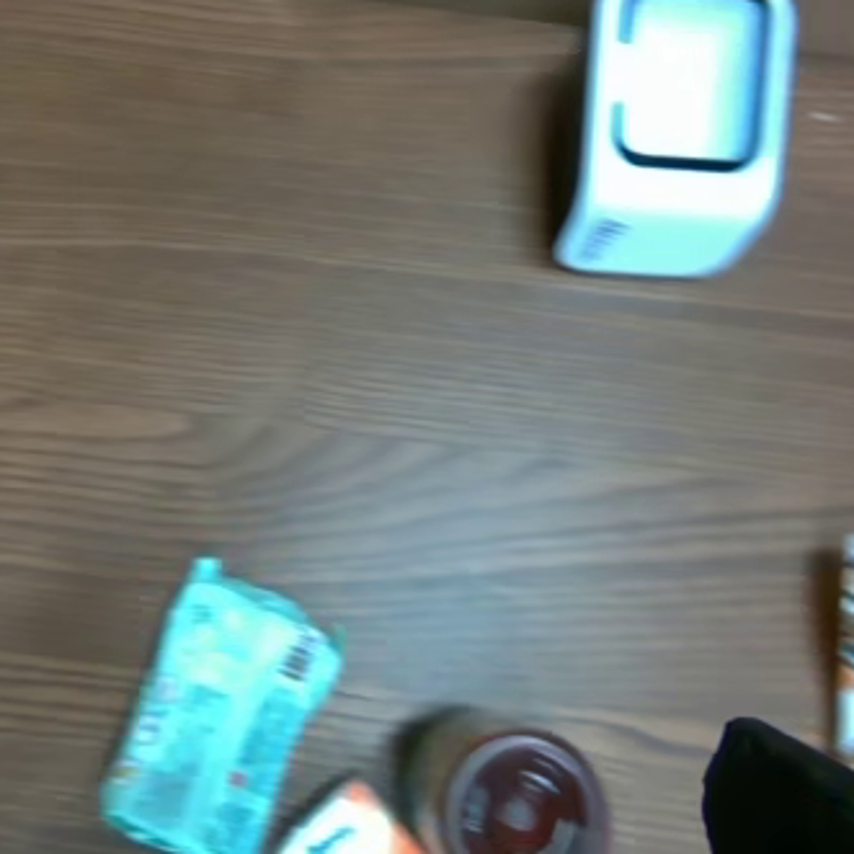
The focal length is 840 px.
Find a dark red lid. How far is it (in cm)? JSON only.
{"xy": [525, 814], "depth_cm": 30.3}
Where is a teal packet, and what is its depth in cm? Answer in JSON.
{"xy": [248, 664], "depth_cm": 37.0}
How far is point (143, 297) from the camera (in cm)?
42.8
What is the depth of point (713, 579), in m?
0.409
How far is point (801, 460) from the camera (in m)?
0.425
